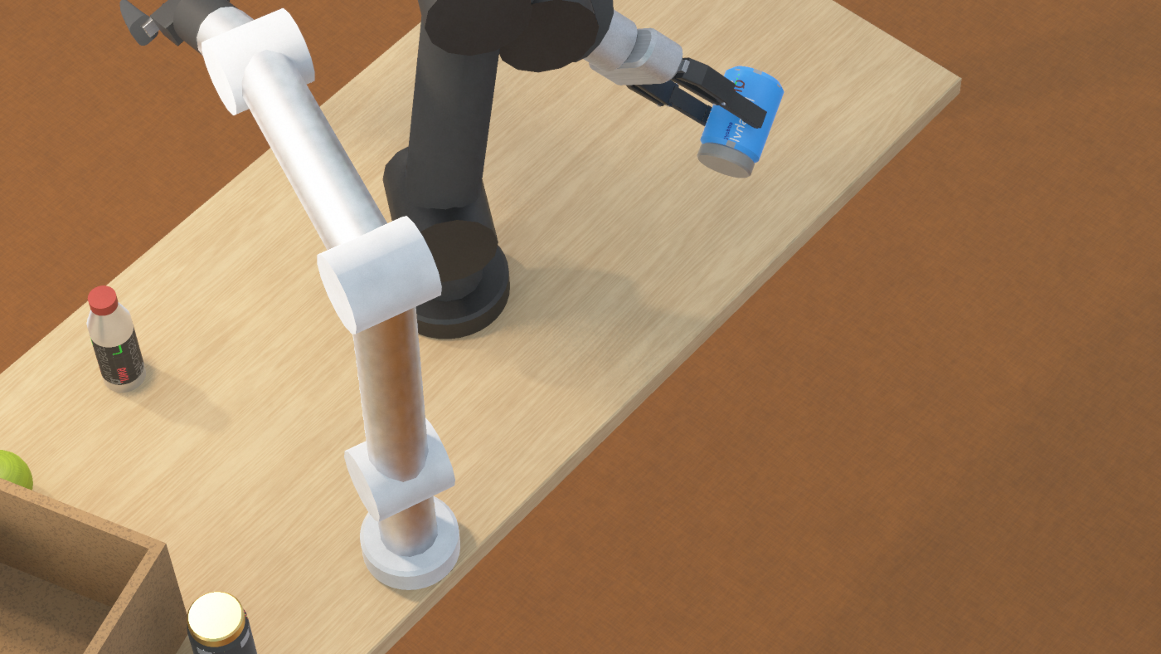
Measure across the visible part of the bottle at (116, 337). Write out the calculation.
True size: about 4.6 cm
Edge pixels: (92, 345), (134, 333)
Size in pixels = sqrt((134 - 92)^2 + (345 - 333)^2) = 44 px
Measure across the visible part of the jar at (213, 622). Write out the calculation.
True size: about 5.9 cm
Edge pixels: (187, 622), (249, 622)
Size in pixels = 249 - 187 = 62 px
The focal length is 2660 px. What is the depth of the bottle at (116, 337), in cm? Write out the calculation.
Distance = focal length * true size / size in pixels = 2660 * 4.6 / 44 = 278.1 cm
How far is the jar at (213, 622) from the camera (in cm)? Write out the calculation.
Distance = focal length * true size / size in pixels = 2660 * 5.9 / 62 = 253.1 cm
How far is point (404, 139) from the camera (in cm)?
309.3
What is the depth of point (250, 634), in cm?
260.6
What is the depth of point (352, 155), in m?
3.08
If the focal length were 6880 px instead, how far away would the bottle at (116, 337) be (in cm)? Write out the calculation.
Distance = focal length * true size / size in pixels = 6880 * 4.6 / 44 = 719.3 cm
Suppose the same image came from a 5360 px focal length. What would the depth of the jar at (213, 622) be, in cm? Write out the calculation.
Distance = focal length * true size / size in pixels = 5360 * 5.9 / 62 = 510.1 cm
